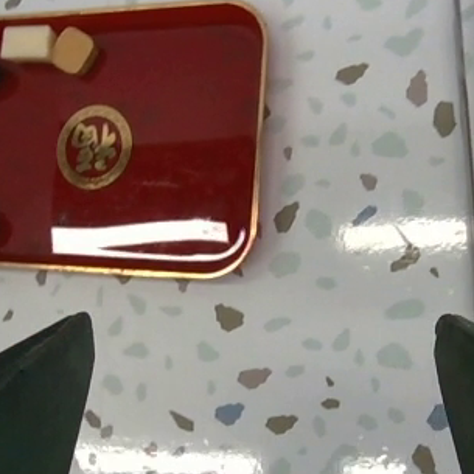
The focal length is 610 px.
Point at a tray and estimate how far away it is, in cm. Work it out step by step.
Location: (171, 90)
Edge pixels: (86, 270), (101, 9)
Size in the image = sqrt((101 - 86)**2 + (270 - 9)**2) = 261 px
Physical size ~ 16.9 cm
Distance from the camera = focal length * physical size / size in the image = 610 * 16.9 / 261 = 39.5 cm
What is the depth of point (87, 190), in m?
0.398
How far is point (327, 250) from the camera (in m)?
0.355
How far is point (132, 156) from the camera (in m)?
0.392
